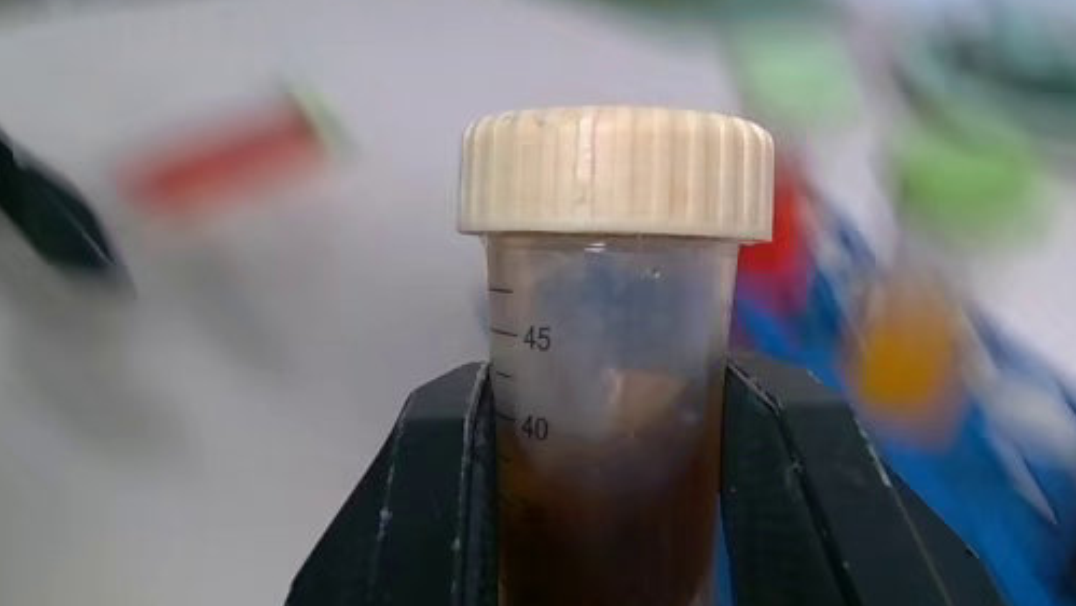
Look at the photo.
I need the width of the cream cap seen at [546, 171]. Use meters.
0.012 m
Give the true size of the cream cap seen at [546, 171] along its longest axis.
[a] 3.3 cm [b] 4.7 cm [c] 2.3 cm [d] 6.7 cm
a
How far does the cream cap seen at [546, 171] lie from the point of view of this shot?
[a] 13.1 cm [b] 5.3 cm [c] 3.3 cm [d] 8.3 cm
d
